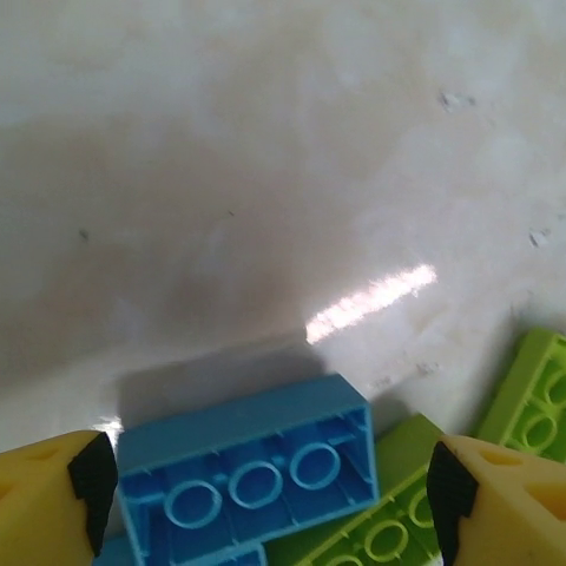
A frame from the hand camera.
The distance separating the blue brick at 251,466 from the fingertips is 2.4 cm.
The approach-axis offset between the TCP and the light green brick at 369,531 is 1.8 cm.
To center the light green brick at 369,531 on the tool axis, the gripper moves 2.8 cm to the right and 4.8 cm down.
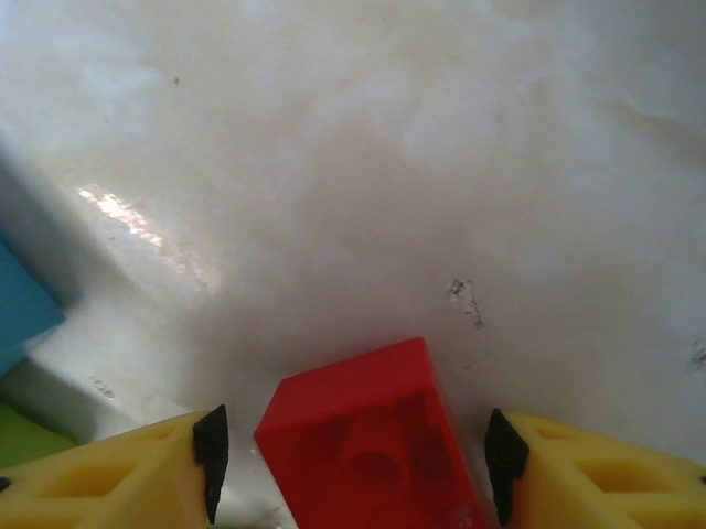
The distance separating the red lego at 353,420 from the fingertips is 2.2 cm.
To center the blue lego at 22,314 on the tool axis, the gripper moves 6.6 cm to the left and 2.8 cm up.
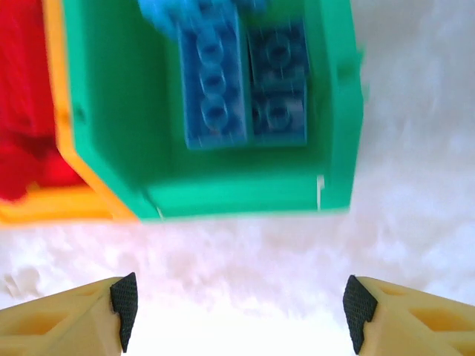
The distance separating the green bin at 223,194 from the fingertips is 6.5 cm.
